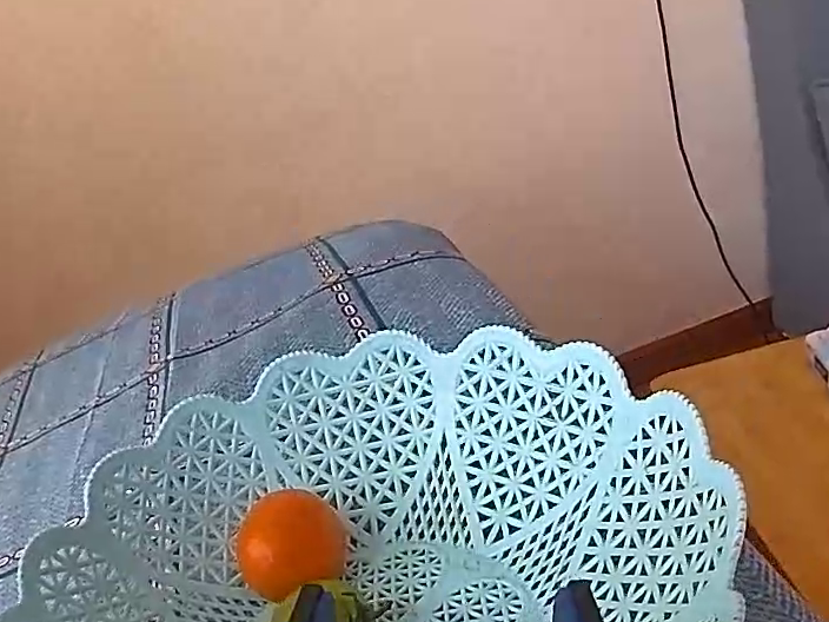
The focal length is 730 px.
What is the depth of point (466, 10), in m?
1.064
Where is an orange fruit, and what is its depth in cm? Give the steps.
Position in the image: (290, 542)
Edges: (235, 562), (343, 521)
Size in the image = sqrt((343 - 235)**2 + (562 - 521)**2) = 116 px
Actual size ~ 3.9 cm
Distance from the camera = focal length * actual size / size in the image = 730 * 3.9 / 116 = 24.5 cm
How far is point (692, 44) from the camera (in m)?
1.189
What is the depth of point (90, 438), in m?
0.381
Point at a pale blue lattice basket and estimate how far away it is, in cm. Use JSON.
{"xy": [493, 472], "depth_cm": 25.9}
